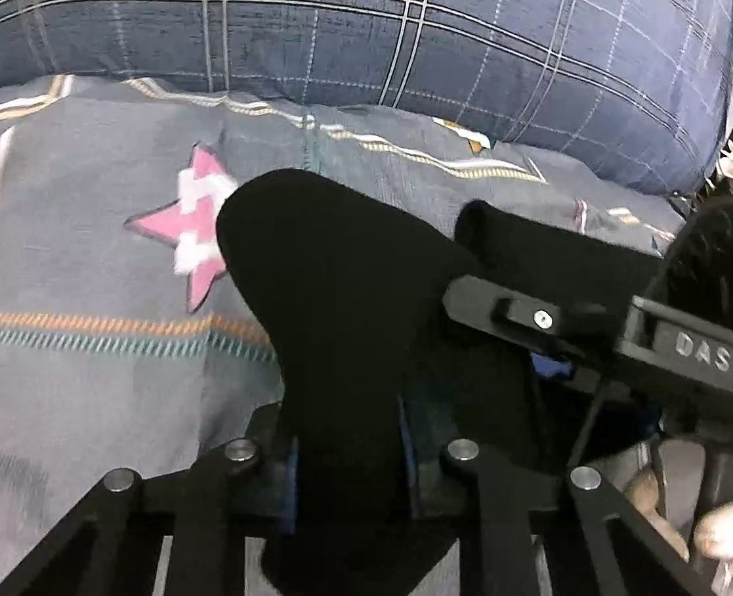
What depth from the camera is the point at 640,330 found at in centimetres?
9.8

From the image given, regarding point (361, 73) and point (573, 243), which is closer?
point (573, 243)

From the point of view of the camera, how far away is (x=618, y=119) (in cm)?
38.4

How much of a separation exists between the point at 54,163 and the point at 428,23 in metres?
0.296

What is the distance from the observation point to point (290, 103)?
0.968ft

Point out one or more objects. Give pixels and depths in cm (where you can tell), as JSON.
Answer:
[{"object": "grey bedspread", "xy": [25, 284], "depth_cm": 14.4}, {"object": "black pants", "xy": [354, 324]}]

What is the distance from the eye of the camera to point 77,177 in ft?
0.586

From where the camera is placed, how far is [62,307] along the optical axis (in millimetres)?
147

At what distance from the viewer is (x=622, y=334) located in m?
0.101

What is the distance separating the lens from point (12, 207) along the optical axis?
0.155 metres

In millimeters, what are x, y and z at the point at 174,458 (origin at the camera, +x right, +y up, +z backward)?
(-75, -66, -140)

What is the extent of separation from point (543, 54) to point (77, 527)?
44.0 centimetres

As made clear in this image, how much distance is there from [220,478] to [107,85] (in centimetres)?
29.1

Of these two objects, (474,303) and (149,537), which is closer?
(149,537)

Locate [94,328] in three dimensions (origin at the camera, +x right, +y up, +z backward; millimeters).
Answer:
(-120, -16, -149)

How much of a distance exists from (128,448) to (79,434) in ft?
0.073

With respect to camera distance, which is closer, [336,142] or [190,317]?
[190,317]

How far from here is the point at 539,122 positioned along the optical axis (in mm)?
376
